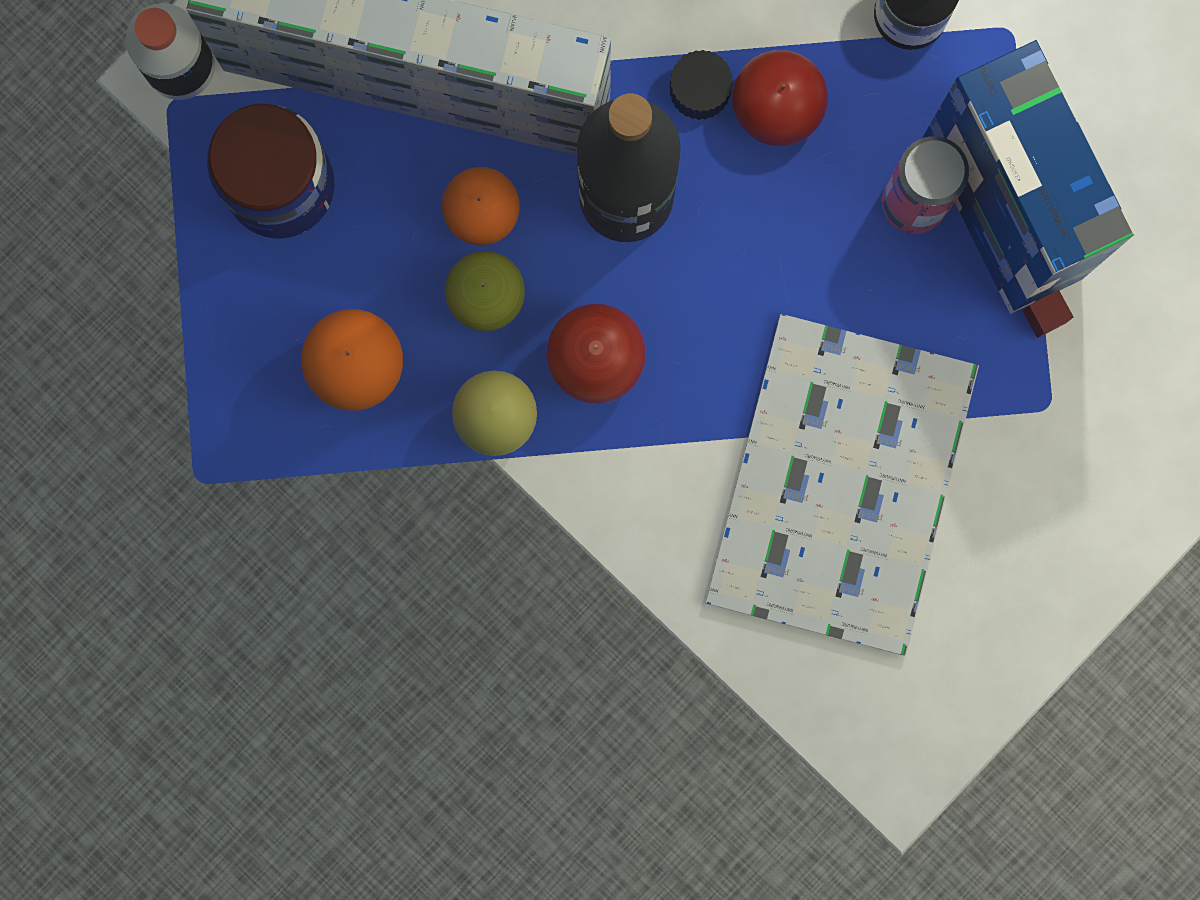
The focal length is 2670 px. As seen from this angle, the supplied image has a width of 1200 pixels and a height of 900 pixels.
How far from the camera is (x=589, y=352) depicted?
81.10 inches

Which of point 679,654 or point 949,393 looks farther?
point 679,654

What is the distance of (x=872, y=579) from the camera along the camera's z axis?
2105 millimetres

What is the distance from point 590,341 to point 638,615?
74.8cm

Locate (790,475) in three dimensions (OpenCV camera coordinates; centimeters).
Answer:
(15.1, 2.0, 211.3)

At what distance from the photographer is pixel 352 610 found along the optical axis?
2763 millimetres

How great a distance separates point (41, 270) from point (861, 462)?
1.064 meters

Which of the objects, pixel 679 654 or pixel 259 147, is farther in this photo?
pixel 679 654

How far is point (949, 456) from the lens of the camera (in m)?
2.114

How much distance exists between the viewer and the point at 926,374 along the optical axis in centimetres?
212.0

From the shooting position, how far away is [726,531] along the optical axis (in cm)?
210.9

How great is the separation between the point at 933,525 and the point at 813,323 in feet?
0.611

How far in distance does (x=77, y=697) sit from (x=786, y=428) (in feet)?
3.206

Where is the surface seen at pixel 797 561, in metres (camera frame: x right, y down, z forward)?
(0.156, 0.088, 2.107)

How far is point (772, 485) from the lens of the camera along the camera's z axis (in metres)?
2.112

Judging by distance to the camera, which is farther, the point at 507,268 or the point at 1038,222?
the point at 507,268

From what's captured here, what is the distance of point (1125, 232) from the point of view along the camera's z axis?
1925 mm

